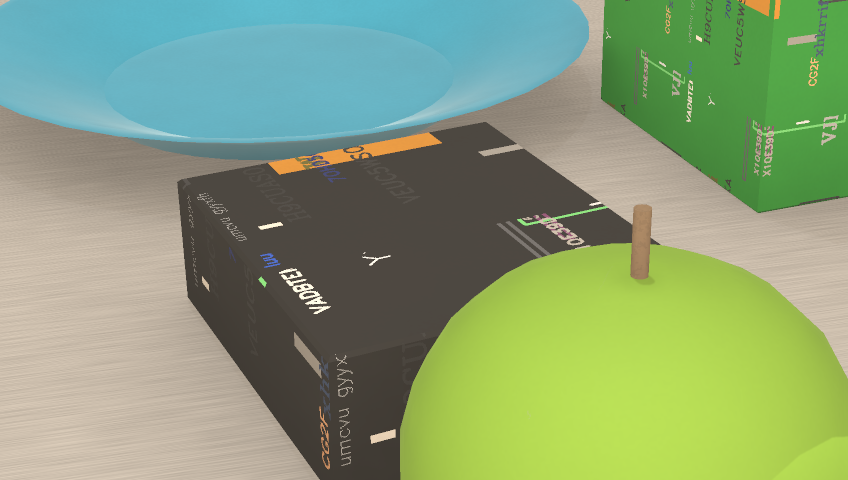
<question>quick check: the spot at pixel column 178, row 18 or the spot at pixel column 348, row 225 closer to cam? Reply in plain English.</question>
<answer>The nearer one is the spot at pixel column 348, row 225.</answer>
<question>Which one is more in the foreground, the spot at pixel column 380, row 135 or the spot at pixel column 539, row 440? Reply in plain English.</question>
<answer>The spot at pixel column 539, row 440 is nearer.</answer>
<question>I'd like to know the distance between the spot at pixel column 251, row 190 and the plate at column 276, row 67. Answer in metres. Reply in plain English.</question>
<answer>approx 0.153 meters</answer>
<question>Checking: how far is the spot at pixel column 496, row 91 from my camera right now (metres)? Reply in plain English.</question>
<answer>Depth: 0.413 meters.</answer>
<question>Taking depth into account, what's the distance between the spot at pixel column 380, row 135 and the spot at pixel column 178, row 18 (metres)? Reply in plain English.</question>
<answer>Straight line: 0.125 meters.</answer>
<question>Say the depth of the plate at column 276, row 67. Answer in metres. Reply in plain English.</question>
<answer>Maybe 0.467 meters.</answer>
